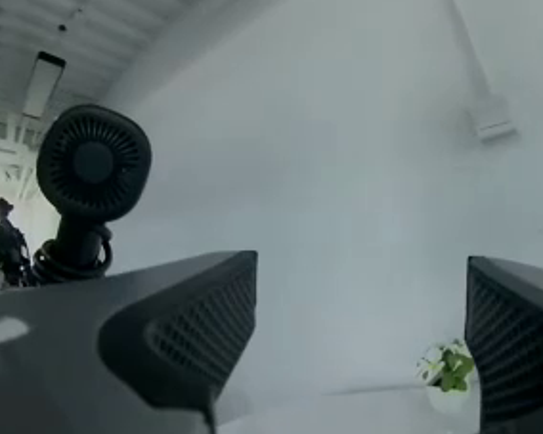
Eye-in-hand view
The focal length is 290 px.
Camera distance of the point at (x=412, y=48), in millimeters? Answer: 579
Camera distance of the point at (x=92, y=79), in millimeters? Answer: 2331
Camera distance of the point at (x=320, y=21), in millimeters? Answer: 785
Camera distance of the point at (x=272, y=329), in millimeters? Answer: 937
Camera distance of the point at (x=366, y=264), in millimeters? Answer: 709
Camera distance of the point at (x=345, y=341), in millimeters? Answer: 761
